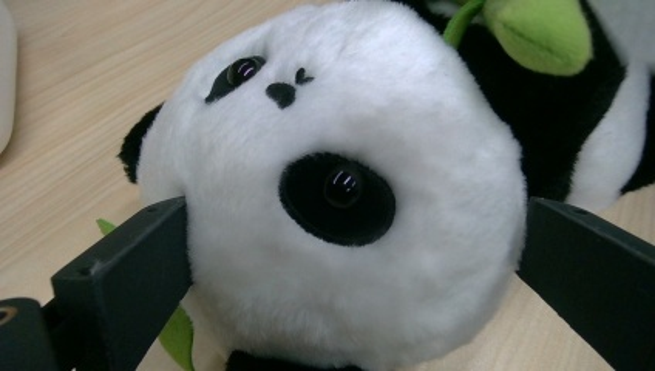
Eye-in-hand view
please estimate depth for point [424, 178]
The depth of point [424, 178] is 0.071m.

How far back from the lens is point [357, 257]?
Point [357, 257] has a depth from the camera of 0.073m.

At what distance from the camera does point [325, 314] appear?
Along the camera's viewing axis, point [325, 314] is 0.074m out.

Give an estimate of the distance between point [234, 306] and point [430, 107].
In the real scene, point [234, 306] and point [430, 107] are separated by 0.064m, point to point.

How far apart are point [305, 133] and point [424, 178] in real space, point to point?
From point [305, 133] to point [424, 178] it is 0.027m.

